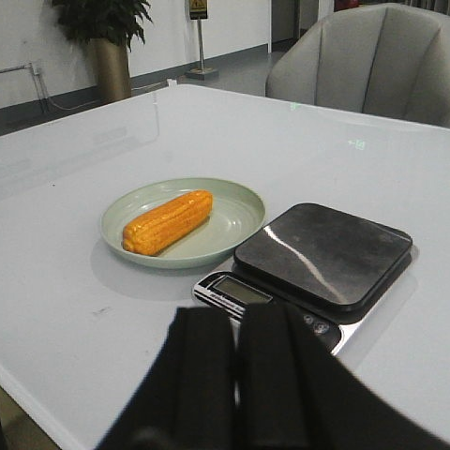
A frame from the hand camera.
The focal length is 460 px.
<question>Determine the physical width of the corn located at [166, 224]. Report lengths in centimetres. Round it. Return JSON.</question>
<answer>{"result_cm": 4}</answer>
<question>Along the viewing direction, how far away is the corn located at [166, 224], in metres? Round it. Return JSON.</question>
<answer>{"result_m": 0.51}</answer>
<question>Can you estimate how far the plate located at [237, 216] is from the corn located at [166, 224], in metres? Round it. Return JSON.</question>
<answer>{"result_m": 0.11}</answer>
